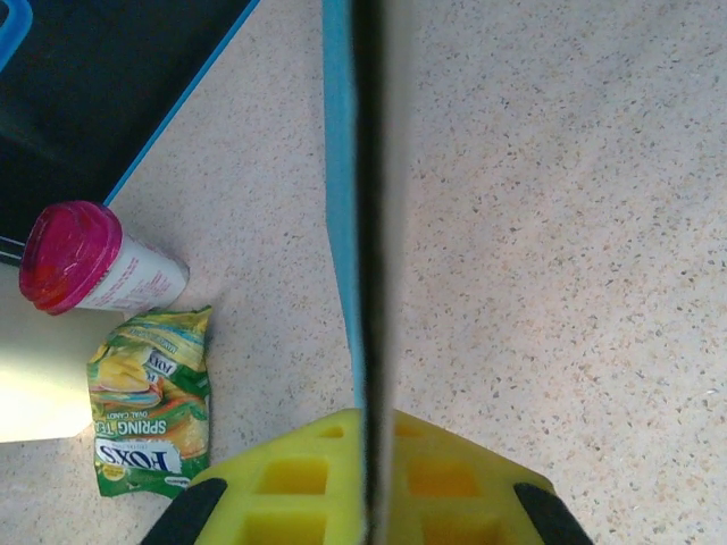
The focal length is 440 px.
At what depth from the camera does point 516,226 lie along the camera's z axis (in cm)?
30.2

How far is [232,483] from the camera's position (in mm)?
62

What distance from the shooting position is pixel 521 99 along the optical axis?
32.6 centimetres

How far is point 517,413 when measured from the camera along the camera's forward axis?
0.882 feet

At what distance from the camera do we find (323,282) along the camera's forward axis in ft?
1.180

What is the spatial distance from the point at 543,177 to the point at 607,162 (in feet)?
0.129

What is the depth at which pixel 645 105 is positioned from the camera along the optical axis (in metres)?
0.286

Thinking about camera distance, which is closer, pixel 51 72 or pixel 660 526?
pixel 660 526

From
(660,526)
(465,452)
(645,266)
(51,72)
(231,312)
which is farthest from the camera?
(51,72)

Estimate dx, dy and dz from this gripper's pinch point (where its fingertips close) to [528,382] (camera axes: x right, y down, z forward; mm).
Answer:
(100, 34, 178)

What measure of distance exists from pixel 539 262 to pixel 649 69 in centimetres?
14.9

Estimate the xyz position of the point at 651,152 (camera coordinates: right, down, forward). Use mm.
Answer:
(182, -75, 276)

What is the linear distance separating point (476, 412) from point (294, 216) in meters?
0.223

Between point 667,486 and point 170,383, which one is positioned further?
point 170,383

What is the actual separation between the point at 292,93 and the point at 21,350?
324 mm

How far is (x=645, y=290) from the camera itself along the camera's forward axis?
0.256 metres

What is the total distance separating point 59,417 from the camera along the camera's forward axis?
0.396 meters

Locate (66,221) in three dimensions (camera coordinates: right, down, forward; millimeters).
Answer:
(-238, -40, 350)

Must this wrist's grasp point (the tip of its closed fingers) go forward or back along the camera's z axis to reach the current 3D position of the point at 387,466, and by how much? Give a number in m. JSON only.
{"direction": "back", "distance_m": 0.026}

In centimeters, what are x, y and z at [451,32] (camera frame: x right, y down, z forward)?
(7.5, -20.3, 37.3)

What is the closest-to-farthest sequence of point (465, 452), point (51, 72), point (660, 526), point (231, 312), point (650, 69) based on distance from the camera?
point (465, 452), point (660, 526), point (650, 69), point (231, 312), point (51, 72)

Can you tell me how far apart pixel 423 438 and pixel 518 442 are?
0.219 m

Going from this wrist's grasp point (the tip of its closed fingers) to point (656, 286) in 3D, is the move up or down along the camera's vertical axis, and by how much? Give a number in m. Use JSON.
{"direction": "up", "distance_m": 0.026}

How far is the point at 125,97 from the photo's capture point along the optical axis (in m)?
0.511

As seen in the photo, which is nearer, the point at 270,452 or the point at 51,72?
the point at 270,452

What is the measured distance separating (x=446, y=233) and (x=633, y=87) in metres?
0.155

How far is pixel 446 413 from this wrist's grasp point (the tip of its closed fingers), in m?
0.210
